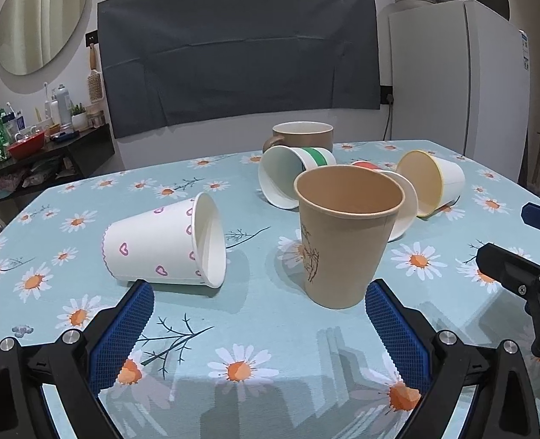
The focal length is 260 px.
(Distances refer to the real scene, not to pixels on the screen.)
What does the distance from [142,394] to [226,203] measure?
0.25 meters

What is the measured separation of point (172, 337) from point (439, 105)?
104.4 cm

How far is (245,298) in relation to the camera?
19.4cm

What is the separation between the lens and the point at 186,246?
0.17m

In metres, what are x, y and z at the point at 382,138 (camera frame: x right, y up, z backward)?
(0.538, 0.378, -1.129)

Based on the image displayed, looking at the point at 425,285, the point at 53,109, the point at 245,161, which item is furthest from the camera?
the point at 53,109

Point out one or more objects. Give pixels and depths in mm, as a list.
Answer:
- daisy tablecloth (250, 340): 161 mm
- heart-print cup (165, 246): 169 mm
- tan paper cup (344, 237): 137 mm

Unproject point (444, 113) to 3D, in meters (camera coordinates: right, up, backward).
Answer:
(0.641, 0.374, -0.748)

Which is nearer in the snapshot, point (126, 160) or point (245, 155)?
point (245, 155)

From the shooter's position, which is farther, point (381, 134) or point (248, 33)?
point (381, 134)

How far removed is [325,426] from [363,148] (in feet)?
1.71

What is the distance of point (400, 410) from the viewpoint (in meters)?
0.10

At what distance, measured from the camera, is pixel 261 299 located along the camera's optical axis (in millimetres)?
193

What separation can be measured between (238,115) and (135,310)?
976 mm

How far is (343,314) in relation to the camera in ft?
0.57

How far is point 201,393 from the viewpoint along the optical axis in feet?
0.41

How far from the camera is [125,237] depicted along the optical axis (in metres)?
0.18

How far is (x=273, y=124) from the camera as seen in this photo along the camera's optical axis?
1.00 m
